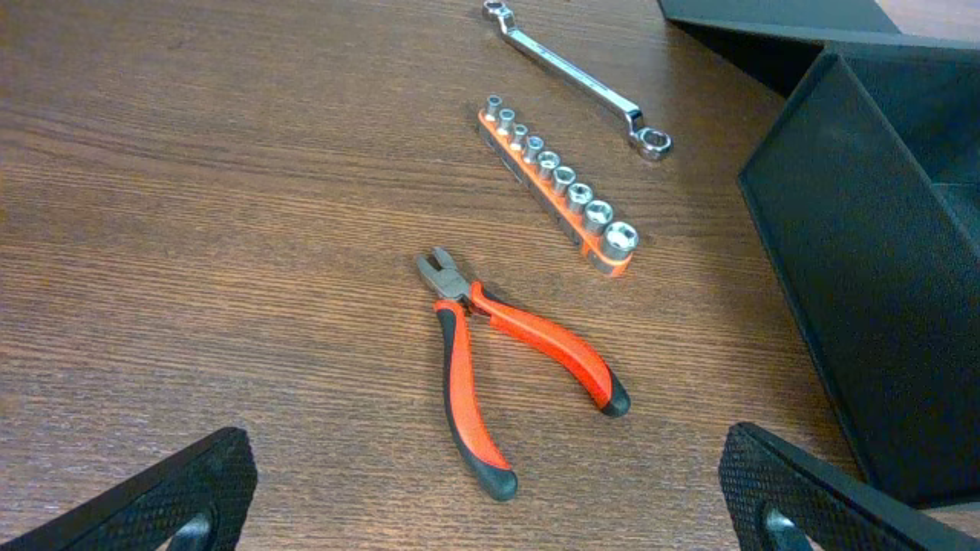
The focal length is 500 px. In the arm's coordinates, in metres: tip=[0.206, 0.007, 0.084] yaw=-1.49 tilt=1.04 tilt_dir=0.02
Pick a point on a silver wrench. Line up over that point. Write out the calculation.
Silver wrench: pixel (651, 143)
Spot straight below the gripper: (458, 521)
Gap right in the picture ≈ 0.103 m
Gap up in the picture ≈ 0.201 m
Picture right, in the arm's axes = (cos(yaw), sin(yaw)) = (cos(-1.49), sin(-1.49)) = (0.081, -0.997)
Picture up, in the arm's axes = (-sin(yaw), cos(yaw)) = (0.997, 0.081)
Move = gap right × picture right + gap up × picture up = 0.103 × (0.081, -0.997) + 0.201 × (0.997, 0.081) = (0.209, -0.086) m
New position = tip + move = (0.206, 0.007) + (0.209, -0.086) = (0.415, -0.079) m
Distance to move = √(0.209² + (-0.086)²) = 0.226 m
Lined up before moving (within 0.02 m)? 0.226 ≥ 0.02, so no
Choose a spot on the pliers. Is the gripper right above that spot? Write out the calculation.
Pliers: pixel (464, 297)
Spot straight below the gripper: (458, 521)
Gap right in the picture ≈ -0.002 m
Gap up in the picture ≈ 0.086 m
Picture right, in the arm's axes = (cos(yaw), sin(yaw)) = (cos(-1.49), sin(-1.49)) = (0.081, -0.997)
Picture up, in the arm's axes = (-sin(yaw), cos(yaw)) = (0.997, 0.081)
Move = gap right × picture right + gap up × picture up = -0.002 × (0.081, -0.997) + 0.086 × (0.997, 0.081) = (0.086, 0.009) m
New position = tip + move = (0.206, 0.007) + (0.086, 0.009) = (0.292, 0.016) m
Distance to move = √(0.086² + 0.009²) = 0.086 m
Lined up (within 0.02 m)? 0.086 ≥ 0.02, so no
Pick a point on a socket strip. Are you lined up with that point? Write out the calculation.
Socket strip: pixel (604, 238)
Spot straight below the gripper: (458, 521)
Gap right in the picture ≈ 0.061 m
Gap up in the picture ≈ 0.118 m
Picture right, in the arm's axes = (cos(yaw), sin(yaw)) = (cos(-1.49), sin(-1.49)) = (0.081, -0.997)
Picture up, in the arm's axes = (-sin(yaw), cos(yaw)) = (0.997, 0.081)
Move = gap right × picture right + gap up × picture up = 0.061 × (0.081, -0.997) + 0.118 × (0.997, 0.081) = (0.123, -0.051) m
New position = tip + move = (0.206, 0.007) + (0.123, -0.051) = (0.329, -0.044) m
Distance to move = √(0.123² + (-0.051)²) = 0.133 m
Lined up (within 0.02 m)? 0.133 ≥ 0.02, so no
